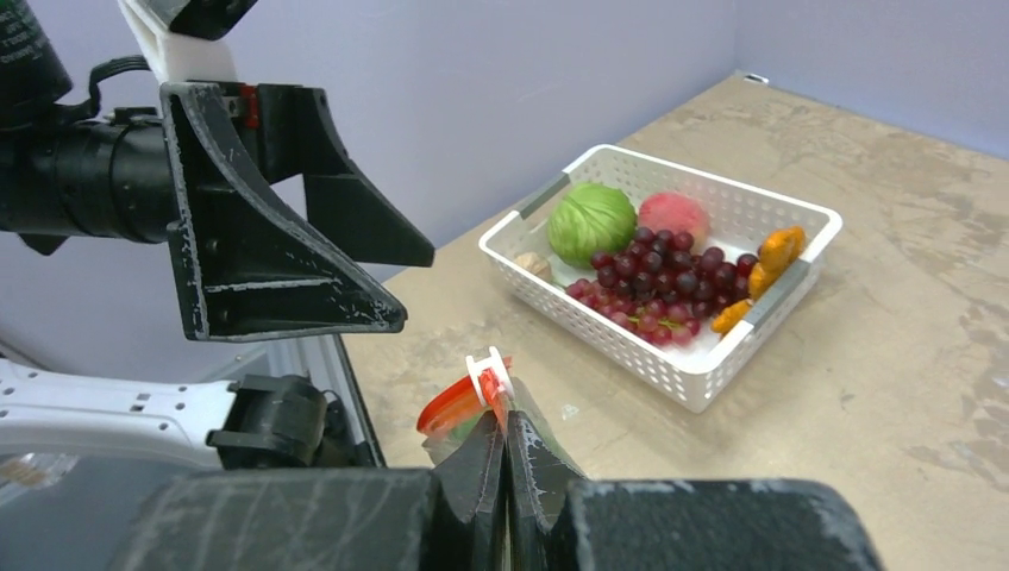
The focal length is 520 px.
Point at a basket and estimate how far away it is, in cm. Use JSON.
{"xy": [691, 371], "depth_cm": 38.9}
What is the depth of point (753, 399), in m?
0.44
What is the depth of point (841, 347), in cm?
45.0
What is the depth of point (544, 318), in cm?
58.4
